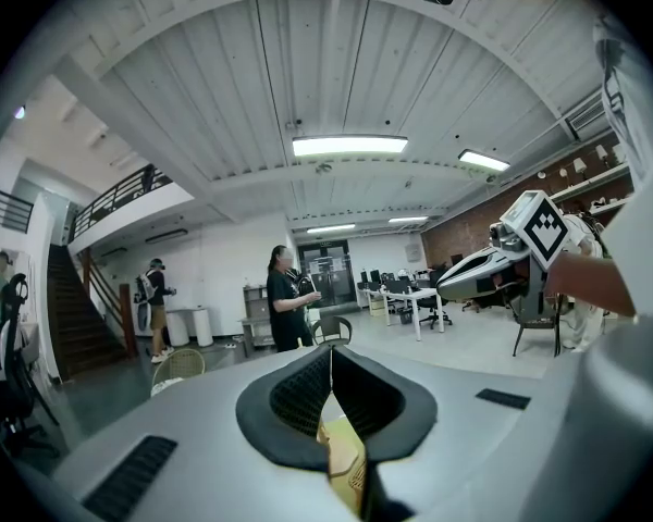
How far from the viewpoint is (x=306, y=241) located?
16.650ft

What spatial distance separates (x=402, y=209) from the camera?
4.440m

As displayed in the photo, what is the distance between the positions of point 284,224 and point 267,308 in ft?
5.803

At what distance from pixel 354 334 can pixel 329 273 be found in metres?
2.293

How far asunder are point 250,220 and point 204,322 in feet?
7.429

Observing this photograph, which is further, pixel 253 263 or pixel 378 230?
pixel 378 230

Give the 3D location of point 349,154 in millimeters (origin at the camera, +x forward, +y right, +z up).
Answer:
(2133, 334, 1541)

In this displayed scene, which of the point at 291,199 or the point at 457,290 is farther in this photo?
the point at 291,199

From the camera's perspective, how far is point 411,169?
2346mm

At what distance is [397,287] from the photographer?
113.92 inches

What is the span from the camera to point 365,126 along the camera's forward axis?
1626 millimetres

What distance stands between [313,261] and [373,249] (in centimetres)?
195.4

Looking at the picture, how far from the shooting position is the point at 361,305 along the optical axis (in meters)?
5.124

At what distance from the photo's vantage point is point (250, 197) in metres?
2.738

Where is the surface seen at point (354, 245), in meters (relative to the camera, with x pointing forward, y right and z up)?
(5.117, 0.875, 0.501)

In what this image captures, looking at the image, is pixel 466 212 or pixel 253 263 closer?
pixel 253 263

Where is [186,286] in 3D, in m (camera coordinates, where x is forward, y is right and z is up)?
(2.960, -3.074, -0.549)

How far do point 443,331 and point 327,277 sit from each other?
3.504 m

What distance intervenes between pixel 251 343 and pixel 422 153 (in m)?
4.532

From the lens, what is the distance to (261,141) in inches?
65.37

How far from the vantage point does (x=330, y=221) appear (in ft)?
13.885

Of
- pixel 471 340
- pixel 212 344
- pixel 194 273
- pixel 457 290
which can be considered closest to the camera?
pixel 457 290

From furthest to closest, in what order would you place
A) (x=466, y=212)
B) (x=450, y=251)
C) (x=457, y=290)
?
(x=450, y=251)
(x=466, y=212)
(x=457, y=290)
